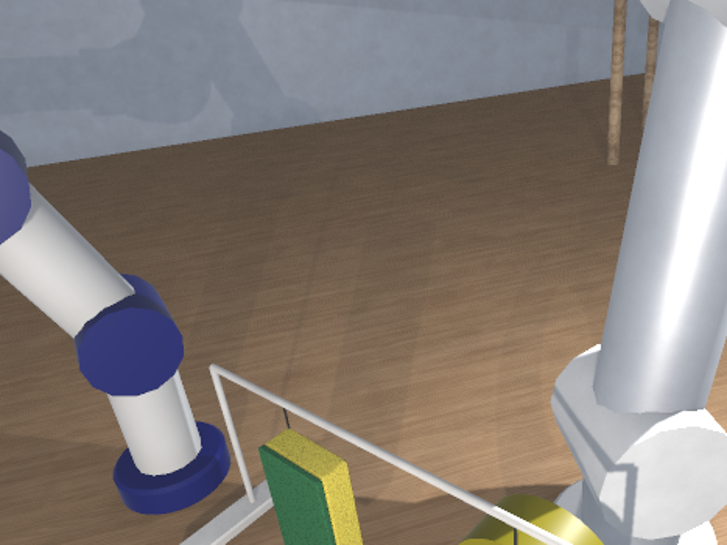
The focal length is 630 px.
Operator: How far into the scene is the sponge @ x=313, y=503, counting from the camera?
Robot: 47.6 centimetres
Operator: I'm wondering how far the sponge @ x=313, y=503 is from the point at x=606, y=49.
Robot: 258.7 centimetres
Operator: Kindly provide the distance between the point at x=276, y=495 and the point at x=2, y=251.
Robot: 30.1 centimetres
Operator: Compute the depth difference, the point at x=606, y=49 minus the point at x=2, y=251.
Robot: 202.9 centimetres
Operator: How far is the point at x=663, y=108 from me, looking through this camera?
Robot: 36.3 centimetres
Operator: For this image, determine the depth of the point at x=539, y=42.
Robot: 251.4 centimetres
